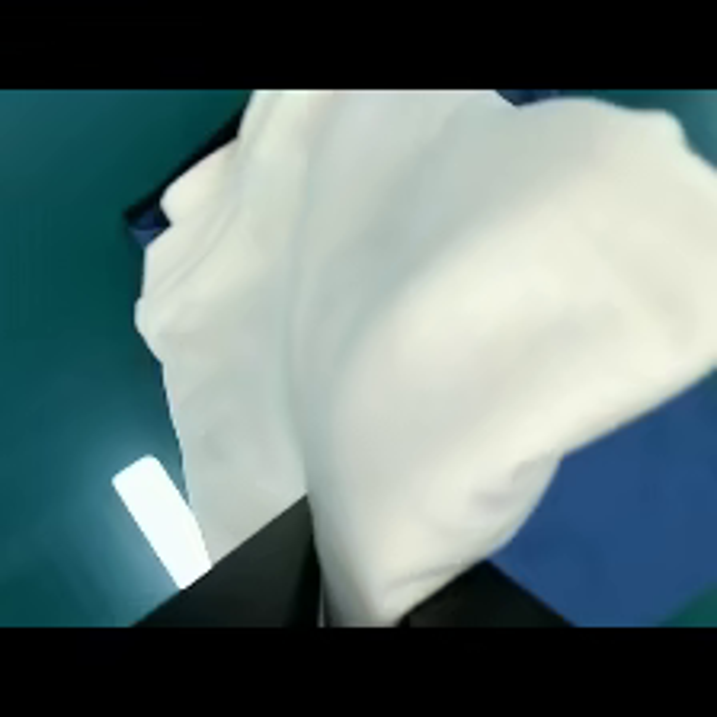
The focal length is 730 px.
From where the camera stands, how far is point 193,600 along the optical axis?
11.2 centimetres

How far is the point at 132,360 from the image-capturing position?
18.96 inches

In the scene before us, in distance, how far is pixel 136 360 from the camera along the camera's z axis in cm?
48.1

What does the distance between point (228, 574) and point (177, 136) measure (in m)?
0.412

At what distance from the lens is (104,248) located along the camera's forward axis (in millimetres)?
482

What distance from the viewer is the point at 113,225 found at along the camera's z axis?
18.95 inches

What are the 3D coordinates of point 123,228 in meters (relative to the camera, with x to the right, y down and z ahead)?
(-0.123, -0.111, 0.481)

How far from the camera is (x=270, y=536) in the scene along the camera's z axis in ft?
0.450

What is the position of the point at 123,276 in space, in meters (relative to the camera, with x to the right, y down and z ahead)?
(-0.123, -0.080, 0.481)

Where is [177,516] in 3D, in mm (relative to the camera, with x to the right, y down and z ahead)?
(-88, 78, 481)

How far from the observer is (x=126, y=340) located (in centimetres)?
48.2

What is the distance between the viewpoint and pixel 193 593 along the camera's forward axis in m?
0.114

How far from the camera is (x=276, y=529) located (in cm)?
14.1
